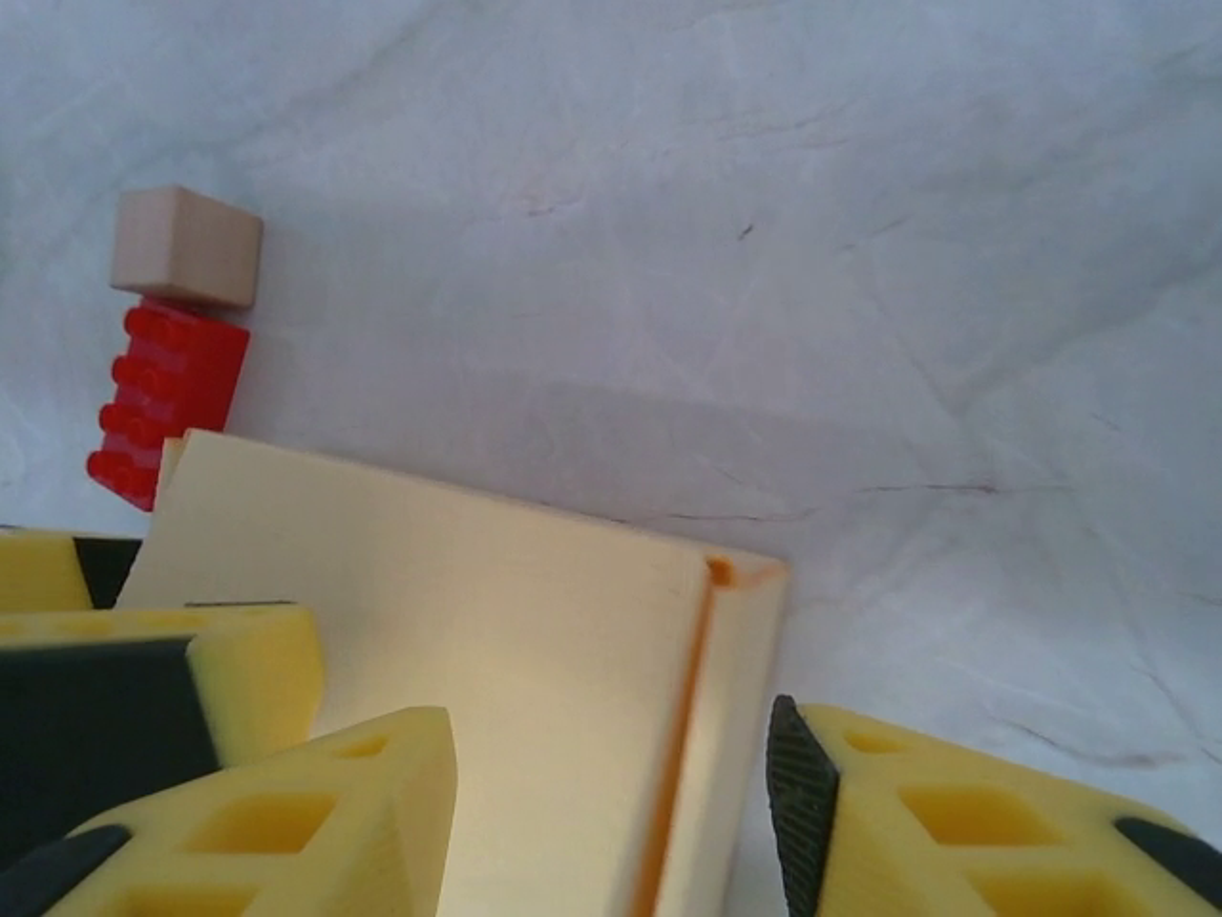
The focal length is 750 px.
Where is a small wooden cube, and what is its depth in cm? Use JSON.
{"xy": [184, 247], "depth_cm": 22.1}
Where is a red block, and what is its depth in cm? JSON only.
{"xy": [176, 373], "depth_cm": 23.1}
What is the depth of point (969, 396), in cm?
14.9
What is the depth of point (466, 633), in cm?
14.3
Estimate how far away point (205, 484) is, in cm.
18.0
